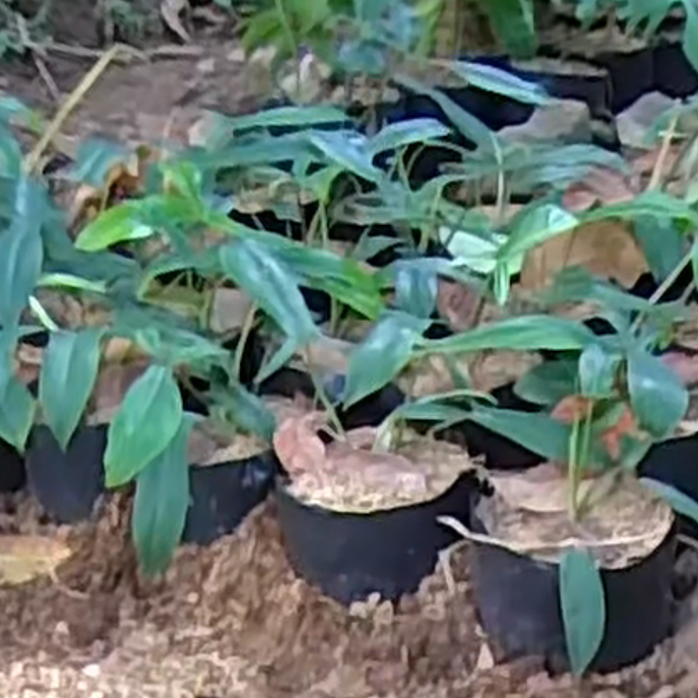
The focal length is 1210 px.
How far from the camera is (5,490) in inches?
46.65

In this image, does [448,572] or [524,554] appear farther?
[448,572]

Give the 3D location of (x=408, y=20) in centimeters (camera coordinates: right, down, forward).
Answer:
(8.6, -45.5, 170.9)

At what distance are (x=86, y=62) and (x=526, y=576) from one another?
4.810ft

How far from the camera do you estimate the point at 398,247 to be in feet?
4.170

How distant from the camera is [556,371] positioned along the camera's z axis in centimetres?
102.2

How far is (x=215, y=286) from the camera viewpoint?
1281mm

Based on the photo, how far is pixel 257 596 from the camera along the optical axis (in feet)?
3.298

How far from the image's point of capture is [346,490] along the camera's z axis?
974 millimetres

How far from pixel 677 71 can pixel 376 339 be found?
3.975ft

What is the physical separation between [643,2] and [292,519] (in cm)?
117.6

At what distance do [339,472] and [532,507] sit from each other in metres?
0.165

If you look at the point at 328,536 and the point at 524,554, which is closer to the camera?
the point at 524,554

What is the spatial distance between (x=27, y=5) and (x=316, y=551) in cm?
139.3

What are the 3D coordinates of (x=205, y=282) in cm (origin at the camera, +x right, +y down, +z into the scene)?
(-14.5, -6.7, 127.9)

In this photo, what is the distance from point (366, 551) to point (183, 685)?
6.67 inches

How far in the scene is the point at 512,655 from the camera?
0.897m

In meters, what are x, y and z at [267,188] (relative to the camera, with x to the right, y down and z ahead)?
(-0.094, -0.189, 1.468)

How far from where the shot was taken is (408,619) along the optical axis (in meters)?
0.942

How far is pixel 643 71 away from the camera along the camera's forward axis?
1.957 meters
